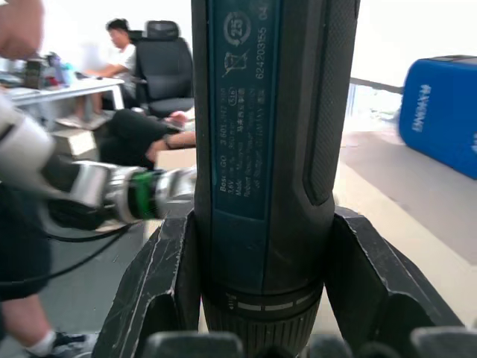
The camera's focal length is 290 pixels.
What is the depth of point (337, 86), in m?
0.061
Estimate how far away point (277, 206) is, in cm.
6.4
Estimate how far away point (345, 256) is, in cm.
7.3
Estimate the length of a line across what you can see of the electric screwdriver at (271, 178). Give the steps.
Real size ≈ 3.2 cm
Edges: (197, 178), (334, 178)
Apparent size = 334 - 197 = 137 px
